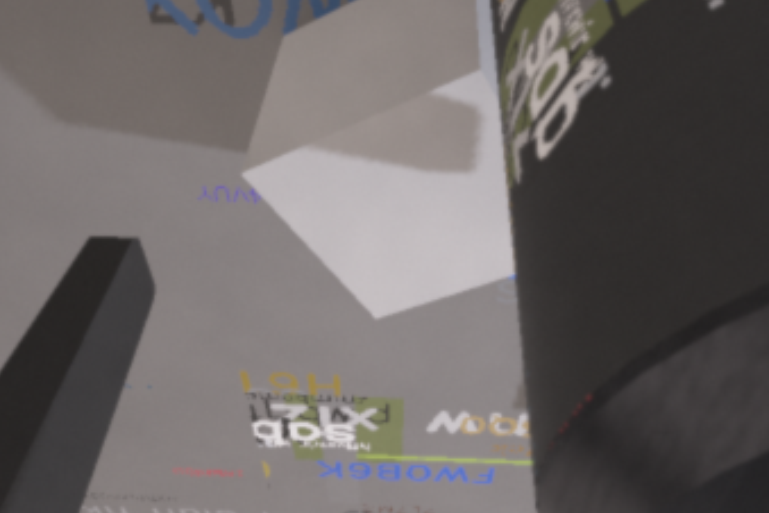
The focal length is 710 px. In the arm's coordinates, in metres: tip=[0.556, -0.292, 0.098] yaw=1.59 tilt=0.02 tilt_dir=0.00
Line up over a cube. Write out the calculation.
Cube: pixel (393, 139)
Spot straight below the gripper: (419, 180)
Offset right in the image ≈ -0.005 m
Offset up in the image ≈ 0.010 m
Image right, in the arm's axes = (cos(yaw), sin(yaw)) = (cos(1.59), sin(1.59)) = (-0.019, 1.000)
Image up, in the arm's axes = (-sin(yaw), cos(yaw)) = (-1.000, -0.019)
Move = offset right × image right + offset up × image up = -0.005 × (-0.019, 1.000) + 0.010 × (-1.000, -0.019) = (-0.010, -0.005) m
Target = tip + move = (0.556, -0.292) + (-0.010, -0.005) = (0.546, -0.297) m
Distance to move = √((-0.010)² + (-0.005)²) = 0.011 m
Lined up to begin with (within 0.02 m)? 0.011 < 0.02, so yes
